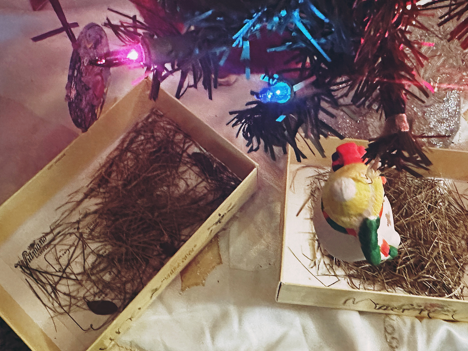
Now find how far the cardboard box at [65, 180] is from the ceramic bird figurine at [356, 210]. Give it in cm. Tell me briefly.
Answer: Roughly 24.8 cm in a straight line.
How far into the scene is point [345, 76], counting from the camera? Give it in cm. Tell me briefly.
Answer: The camera is 33.2 cm from point [345, 76].
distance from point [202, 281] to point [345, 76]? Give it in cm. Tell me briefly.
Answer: It's about 22.7 cm.
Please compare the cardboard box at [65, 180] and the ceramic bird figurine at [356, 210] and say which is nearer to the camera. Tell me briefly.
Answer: The ceramic bird figurine sits closer.
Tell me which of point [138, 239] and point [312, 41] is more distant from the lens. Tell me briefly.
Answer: That's point [138, 239].
